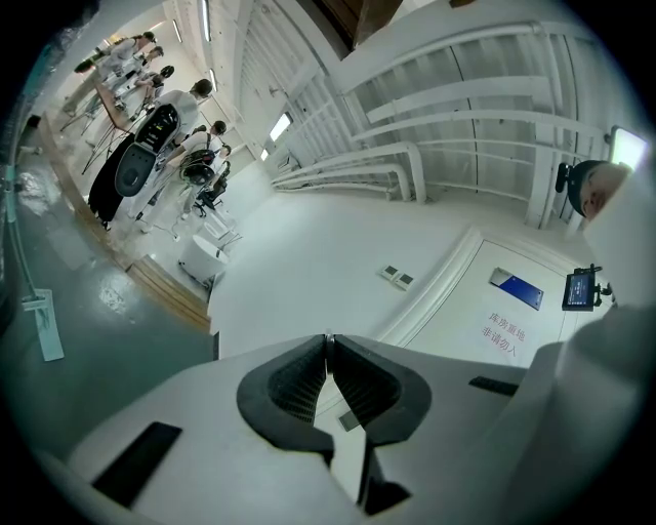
Query: camera to the point at (302, 234) distance pls
In feet, please. Answer in a sentence.
Result: Looking through the camera, the point at (302, 234) is about 6.1 ft away.
Query: Determine the distance from the point at (412, 338) to the point at (302, 234). In feet, please. Answer in a sentence.
Result: Taking depth into account, the point at (412, 338) and the point at (302, 234) are 5.2 ft apart.
Query: which one closer to camera, the point at (310, 244) or the point at (412, 338)? Answer in a sentence.
Result: Of the point at (310, 244) and the point at (412, 338), the camera is closer to the point at (412, 338).
Query: So how far away from us is the point at (217, 249) in this picture (feet)? Tell me briefly.
Result: The point at (217, 249) sits 7.4 ft from the camera.
Query: Guess how far the point at (326, 152) is from the lens. In feet, please. Answer in a sentence.
Result: In this image, the depth of the point at (326, 152) is roughly 7.5 ft.
Query: depth from camera for the point at (249, 270)
In feet, please. Tell me briefly.
Result: The depth of the point at (249, 270) is 6.2 ft.
